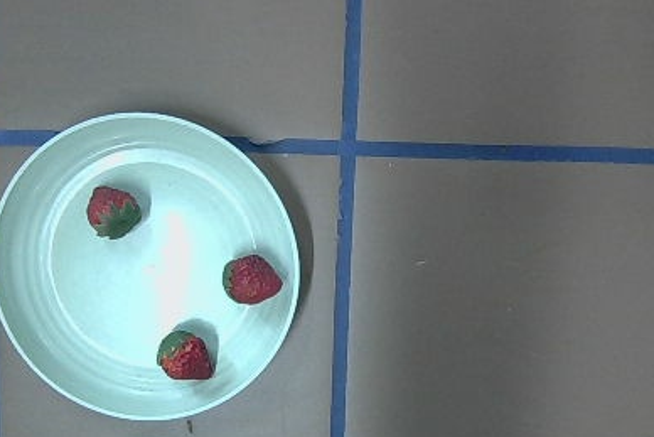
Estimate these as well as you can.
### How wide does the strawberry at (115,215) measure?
My estimate is 31 mm.

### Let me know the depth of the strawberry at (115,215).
484 mm, roughly.

